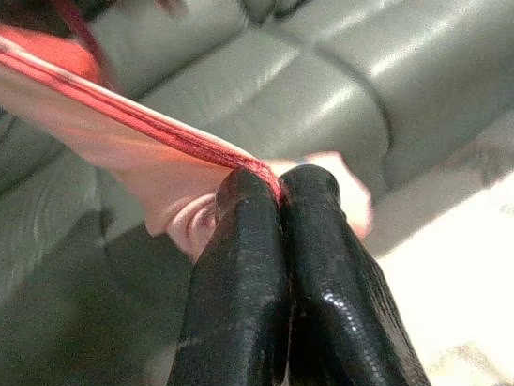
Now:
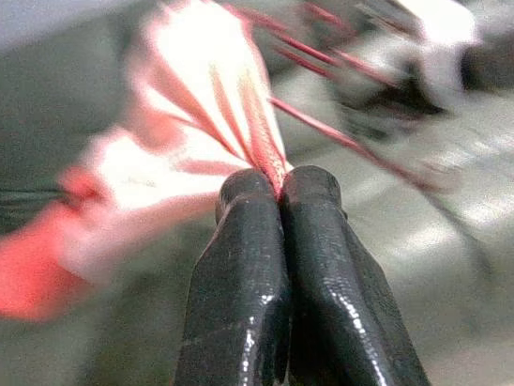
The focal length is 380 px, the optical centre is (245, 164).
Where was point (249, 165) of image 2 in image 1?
moved
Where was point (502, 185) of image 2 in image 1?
[399, 35]
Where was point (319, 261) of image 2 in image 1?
on the gripper
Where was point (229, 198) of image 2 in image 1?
on the gripper
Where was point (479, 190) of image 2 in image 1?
[379, 44]
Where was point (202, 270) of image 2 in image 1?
on the gripper
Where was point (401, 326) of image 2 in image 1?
on the gripper
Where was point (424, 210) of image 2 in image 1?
[329, 76]
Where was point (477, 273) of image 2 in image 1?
[386, 125]
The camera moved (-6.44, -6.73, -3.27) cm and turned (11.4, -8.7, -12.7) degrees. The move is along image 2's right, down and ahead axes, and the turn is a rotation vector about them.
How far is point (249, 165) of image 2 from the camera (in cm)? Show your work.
In image 1: it moved, so can't triangulate
Depth ≈ 11.4 cm
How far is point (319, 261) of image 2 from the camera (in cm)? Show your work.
In image 1: it moves with the camera, so can't triangulate
Depth ≈ 6.1 cm
